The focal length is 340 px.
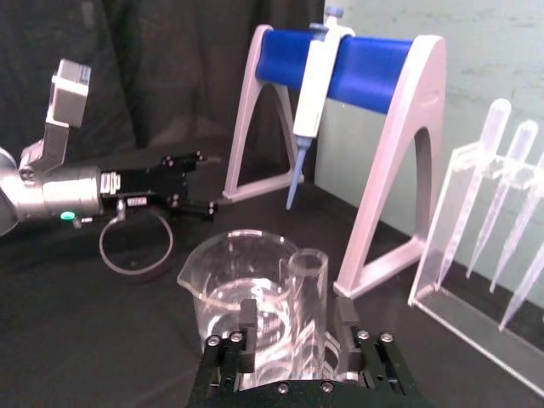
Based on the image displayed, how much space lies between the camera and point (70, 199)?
35.8 centimetres

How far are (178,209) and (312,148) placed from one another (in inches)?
25.53

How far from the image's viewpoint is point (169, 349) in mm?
336

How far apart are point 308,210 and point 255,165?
0.695 ft

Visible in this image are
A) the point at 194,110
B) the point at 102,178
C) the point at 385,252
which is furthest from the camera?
the point at 194,110

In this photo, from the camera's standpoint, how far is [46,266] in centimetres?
43.9

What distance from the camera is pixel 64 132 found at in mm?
301

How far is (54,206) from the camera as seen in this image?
1.160ft

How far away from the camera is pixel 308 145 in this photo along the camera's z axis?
0.406 m

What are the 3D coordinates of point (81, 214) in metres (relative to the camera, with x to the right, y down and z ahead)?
(-0.215, 0.011, 0.375)

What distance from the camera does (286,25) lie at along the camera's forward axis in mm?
798

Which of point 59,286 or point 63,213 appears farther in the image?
point 59,286

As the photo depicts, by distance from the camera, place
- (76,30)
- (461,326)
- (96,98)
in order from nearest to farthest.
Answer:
1. (461,326)
2. (76,30)
3. (96,98)

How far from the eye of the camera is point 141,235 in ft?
1.638

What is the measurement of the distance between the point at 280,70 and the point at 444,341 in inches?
15.18

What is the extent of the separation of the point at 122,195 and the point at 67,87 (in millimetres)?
135

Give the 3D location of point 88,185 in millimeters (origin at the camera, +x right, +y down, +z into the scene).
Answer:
(-200, -21, 364)

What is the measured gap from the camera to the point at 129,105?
0.756 metres

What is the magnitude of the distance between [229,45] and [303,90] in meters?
0.510

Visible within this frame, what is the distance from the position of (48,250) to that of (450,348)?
521 millimetres

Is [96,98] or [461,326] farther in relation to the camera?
[96,98]

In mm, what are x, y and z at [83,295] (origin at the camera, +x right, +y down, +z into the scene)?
(-224, 108, 397)

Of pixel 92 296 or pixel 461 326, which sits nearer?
pixel 461 326
